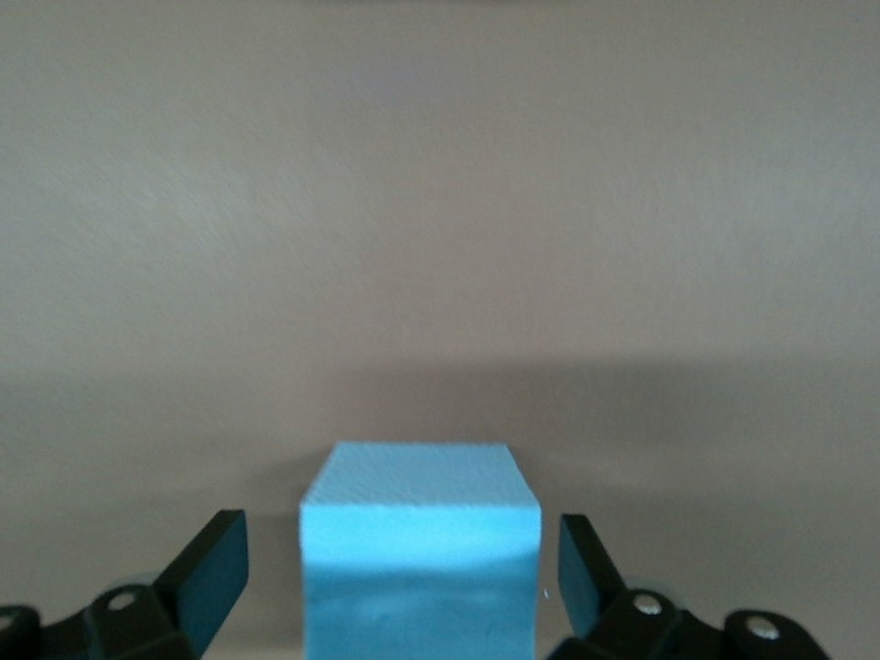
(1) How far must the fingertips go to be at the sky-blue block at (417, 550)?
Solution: 0.035 m
